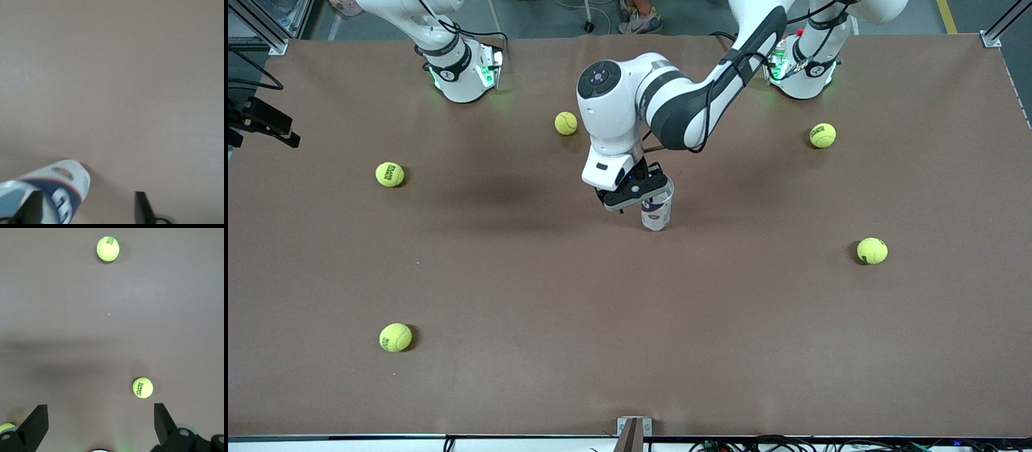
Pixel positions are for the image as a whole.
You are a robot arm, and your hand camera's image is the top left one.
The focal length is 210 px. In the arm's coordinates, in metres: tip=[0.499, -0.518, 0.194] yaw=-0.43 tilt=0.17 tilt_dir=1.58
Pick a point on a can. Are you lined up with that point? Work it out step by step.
Can: at (58, 194)
Going straight down, the gripper lands at: (104, 172)
Error right in the picture: about -0.031 m
Error up in the picture: about 0.003 m
Picture right, in the arm's axes = (cos(yaw), sin(yaw)) = (cos(-0.43), sin(-0.43)) = (0.909, -0.417)
Picture up, in the arm's axes = (-sin(yaw), cos(yaw)) = (0.417, 0.909)
Move = error right * picture right + error up * picture up = -0.031 * (0.909, -0.417) + 0.003 * (0.417, 0.909) = (-0.027, 0.016) m
Target = tip + move = (0.499, -0.518) + (-0.027, 0.016) = (0.472, -0.502) m
Distance to move = sqrt((-0.027)^2 + 0.016^2) = 0.031 m
Lined up (within 0.02 m)? 0.031 >= 0.02, so no
